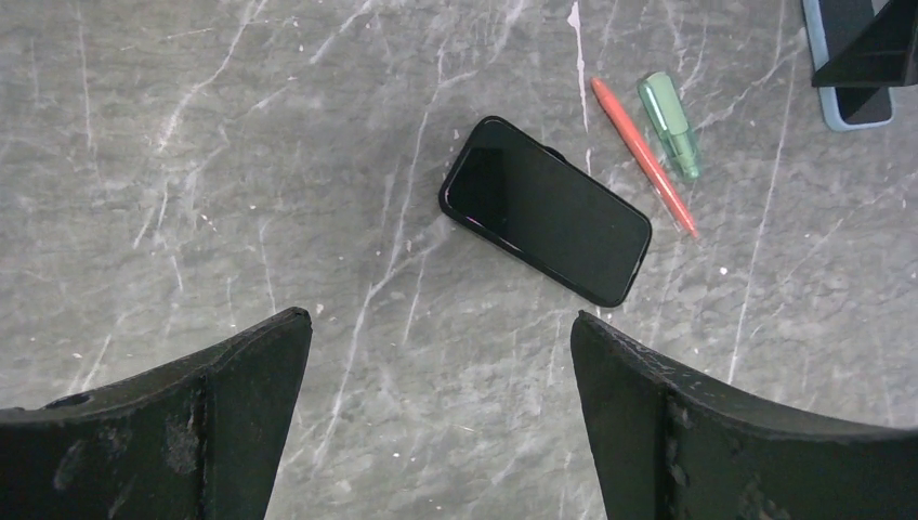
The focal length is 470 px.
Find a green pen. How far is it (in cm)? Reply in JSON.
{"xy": [655, 89], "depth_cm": 35.0}
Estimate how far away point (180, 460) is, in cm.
8.1
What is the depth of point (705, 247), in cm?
36.7
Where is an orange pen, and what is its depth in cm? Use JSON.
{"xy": [613, 108], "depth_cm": 34.2}
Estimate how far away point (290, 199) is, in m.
0.282
